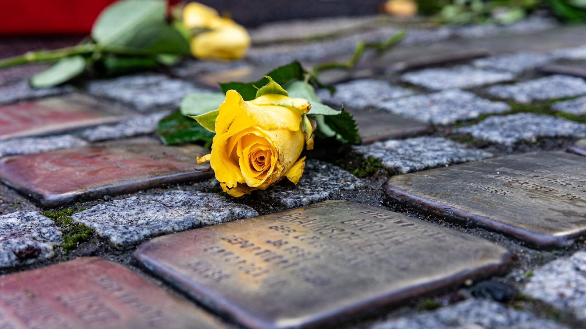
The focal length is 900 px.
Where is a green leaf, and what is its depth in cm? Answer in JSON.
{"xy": [275, 74], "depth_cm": 43.3}
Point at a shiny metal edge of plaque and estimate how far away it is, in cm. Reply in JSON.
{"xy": [315, 262], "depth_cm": 31.3}
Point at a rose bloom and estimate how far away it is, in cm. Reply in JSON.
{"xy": [258, 142], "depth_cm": 35.4}
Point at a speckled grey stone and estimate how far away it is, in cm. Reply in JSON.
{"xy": [472, 318], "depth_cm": 29.2}
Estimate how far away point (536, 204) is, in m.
0.354
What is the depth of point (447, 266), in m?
0.311
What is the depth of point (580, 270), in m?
0.316
